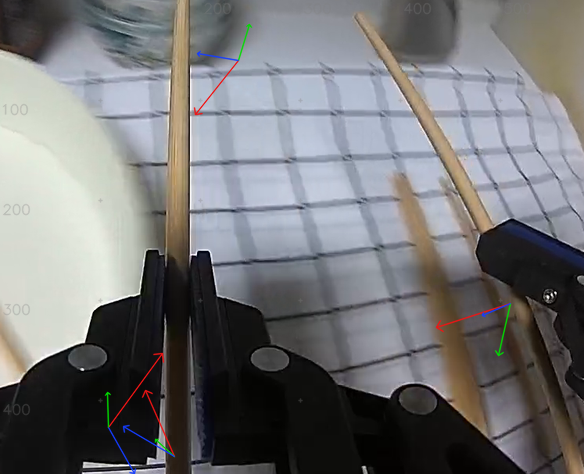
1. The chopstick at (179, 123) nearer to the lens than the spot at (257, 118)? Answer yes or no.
Yes
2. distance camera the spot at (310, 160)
The camera is 358 mm from the spot at (310, 160).
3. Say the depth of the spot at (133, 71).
Around 332 mm.
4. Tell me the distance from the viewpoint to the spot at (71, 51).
347 mm or so.
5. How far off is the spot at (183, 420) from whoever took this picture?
112 mm or so.
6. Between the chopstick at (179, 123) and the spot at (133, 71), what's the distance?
Around 227 mm, point to point.
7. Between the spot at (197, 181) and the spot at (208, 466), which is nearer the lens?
The spot at (208, 466), by the look of it.
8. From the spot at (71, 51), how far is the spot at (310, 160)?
That's roughly 220 mm.
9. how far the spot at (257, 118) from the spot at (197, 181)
It comes to 71 mm.
